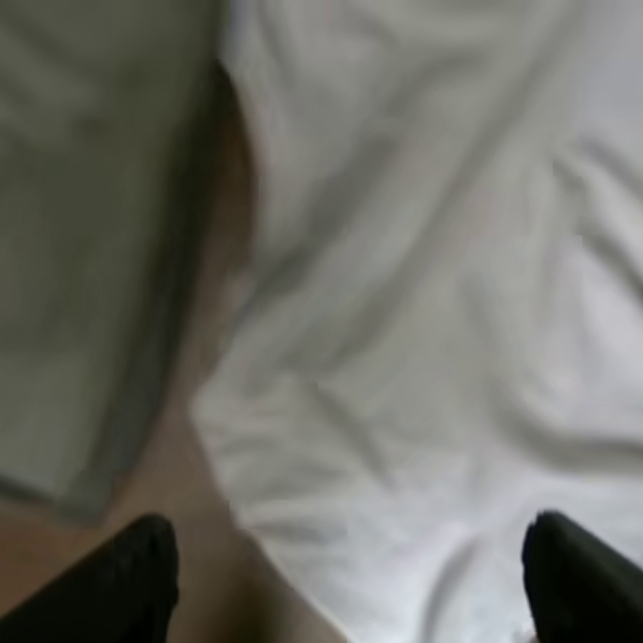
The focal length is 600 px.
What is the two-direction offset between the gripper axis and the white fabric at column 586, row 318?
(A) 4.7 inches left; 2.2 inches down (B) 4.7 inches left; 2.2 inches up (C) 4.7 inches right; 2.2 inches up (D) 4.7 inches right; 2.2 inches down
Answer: (D)
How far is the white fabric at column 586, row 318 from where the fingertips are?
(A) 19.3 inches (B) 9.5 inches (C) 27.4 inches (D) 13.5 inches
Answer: (B)
